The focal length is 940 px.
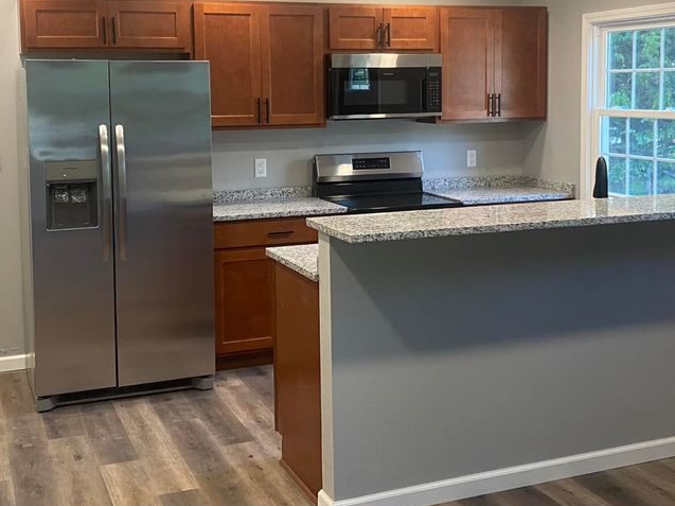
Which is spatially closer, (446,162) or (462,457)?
(462,457)

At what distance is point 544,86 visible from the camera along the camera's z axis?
5856 millimetres

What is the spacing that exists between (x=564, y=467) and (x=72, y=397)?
2464 millimetres

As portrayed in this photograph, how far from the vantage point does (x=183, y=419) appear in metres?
4.50

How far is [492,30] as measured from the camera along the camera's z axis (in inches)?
224

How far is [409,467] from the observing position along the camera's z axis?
3.46 metres

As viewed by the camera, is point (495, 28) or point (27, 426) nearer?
point (27, 426)

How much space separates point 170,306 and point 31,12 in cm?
168

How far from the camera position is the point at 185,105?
466 cm

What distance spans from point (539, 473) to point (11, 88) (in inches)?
132

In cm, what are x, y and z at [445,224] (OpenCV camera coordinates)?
(36, -10, 314)

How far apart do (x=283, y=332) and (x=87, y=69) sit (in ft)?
5.48

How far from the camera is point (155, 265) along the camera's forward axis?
187 inches

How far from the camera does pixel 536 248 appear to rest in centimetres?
351

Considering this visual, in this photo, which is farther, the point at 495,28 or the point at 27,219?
the point at 495,28

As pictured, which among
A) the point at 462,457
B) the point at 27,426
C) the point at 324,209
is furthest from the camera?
the point at 324,209

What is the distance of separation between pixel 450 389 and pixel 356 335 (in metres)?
0.45

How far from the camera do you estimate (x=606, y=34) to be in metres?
5.37

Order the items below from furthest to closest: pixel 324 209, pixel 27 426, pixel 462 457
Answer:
pixel 324 209 → pixel 27 426 → pixel 462 457

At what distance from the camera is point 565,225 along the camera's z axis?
317 centimetres

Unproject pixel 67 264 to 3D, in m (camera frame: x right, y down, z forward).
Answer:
(-1.30, 0.05, 4.60)

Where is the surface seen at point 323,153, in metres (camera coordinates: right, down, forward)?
(-0.08, -0.62, 5.76)

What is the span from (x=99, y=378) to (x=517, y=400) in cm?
218
